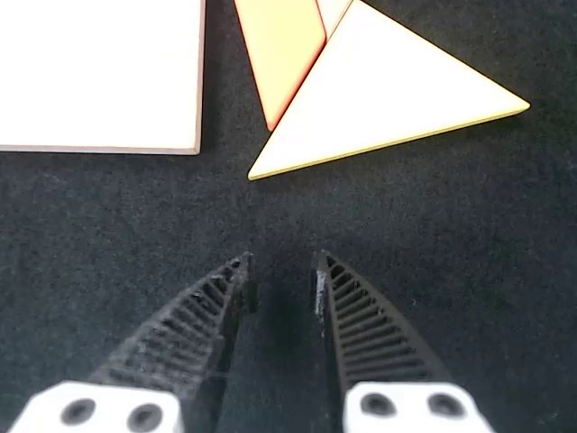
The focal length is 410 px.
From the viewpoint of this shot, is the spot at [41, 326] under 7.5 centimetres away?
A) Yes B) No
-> B)
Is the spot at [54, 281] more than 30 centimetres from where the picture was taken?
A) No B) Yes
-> A)
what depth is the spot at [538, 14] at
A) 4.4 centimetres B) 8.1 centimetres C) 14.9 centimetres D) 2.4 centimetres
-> C)
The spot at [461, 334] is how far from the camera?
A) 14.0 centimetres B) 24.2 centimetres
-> A)
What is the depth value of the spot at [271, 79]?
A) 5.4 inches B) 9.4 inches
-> A)
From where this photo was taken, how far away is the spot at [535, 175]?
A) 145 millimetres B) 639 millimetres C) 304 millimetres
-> A)
